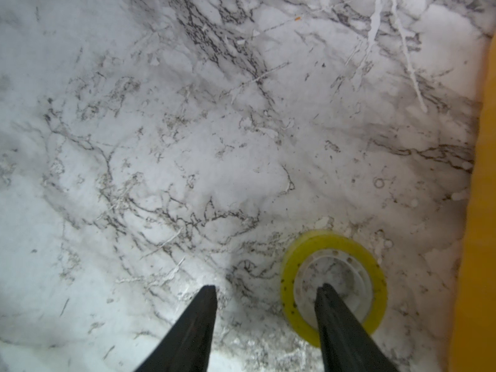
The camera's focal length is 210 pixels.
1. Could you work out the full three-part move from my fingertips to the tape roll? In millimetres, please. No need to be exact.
24 millimetres right, 17 millimetres up, 16 millimetres forward
